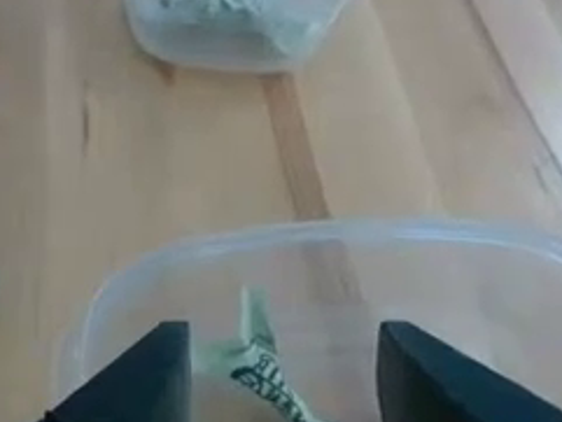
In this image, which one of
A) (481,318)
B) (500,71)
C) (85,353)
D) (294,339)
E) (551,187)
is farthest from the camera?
(500,71)

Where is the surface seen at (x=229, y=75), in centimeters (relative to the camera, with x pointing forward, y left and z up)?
(27.1, 1.9, 4.8)

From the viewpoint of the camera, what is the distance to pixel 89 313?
0.20m

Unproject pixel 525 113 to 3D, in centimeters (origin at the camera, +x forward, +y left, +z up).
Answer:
(30.7, -9.5, 3.8)

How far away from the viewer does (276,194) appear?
24.7 cm

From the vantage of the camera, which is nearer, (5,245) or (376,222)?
(5,245)

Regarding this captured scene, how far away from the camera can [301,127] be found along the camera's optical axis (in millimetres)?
267

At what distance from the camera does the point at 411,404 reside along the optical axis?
0.10 meters

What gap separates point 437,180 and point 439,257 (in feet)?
0.11

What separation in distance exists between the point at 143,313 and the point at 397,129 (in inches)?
4.80

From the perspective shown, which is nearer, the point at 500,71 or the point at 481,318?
the point at 481,318

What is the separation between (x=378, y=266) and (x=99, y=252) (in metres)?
0.09

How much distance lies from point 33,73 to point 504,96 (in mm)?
180

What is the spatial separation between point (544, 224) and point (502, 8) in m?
0.12

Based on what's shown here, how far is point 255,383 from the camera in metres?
0.19

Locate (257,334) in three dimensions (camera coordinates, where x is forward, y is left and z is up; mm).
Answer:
(201, 7, -33)

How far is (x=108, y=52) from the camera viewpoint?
0.856 ft

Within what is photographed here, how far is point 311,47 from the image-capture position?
274mm

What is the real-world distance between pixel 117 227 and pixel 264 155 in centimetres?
5.8

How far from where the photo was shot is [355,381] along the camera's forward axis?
21.6cm

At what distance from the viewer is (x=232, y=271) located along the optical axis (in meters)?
0.23

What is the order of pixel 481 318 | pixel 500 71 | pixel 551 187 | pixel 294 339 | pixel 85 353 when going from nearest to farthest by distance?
pixel 85 353 → pixel 294 339 → pixel 481 318 → pixel 551 187 → pixel 500 71

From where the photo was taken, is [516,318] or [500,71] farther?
[500,71]
